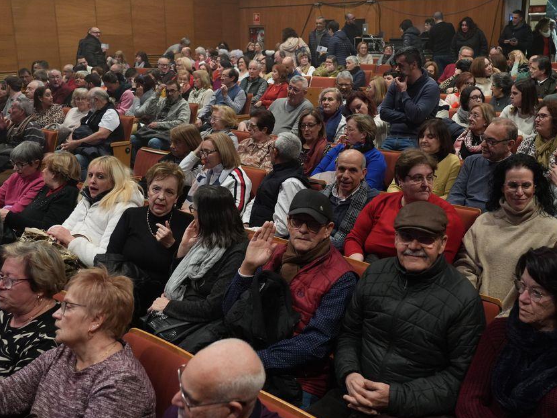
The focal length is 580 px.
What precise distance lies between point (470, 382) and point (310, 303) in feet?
2.27

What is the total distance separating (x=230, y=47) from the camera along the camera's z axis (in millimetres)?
17508

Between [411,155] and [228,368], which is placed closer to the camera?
[228,368]

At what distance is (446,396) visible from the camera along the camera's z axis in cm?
199

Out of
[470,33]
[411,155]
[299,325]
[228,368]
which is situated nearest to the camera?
[228,368]

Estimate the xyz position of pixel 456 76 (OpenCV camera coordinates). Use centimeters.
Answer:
(224, -167, 721)

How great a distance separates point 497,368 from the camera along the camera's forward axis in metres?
1.89

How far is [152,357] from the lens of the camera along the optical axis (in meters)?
2.11

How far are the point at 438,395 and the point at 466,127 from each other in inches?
131

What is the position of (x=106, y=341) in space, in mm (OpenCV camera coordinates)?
(-594, 460, 2053)

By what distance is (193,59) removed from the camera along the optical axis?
12.5 m

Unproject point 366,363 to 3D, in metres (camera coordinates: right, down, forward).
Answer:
(0.33, 0.58, 2.16)

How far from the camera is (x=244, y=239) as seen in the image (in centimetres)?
291

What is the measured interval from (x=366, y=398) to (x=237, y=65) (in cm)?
845

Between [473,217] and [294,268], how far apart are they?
1.15m

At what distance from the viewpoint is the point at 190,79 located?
8.95 metres

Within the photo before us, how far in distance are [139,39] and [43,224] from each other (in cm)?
1215

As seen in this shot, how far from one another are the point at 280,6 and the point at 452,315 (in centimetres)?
1536

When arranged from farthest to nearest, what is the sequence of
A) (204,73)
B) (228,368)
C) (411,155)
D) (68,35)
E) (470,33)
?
(68,35) > (470,33) > (204,73) > (411,155) > (228,368)

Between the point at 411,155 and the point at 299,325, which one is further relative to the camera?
the point at 411,155

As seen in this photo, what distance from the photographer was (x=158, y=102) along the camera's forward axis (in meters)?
7.16

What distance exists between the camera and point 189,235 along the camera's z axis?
2962mm

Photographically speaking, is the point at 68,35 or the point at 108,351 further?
the point at 68,35
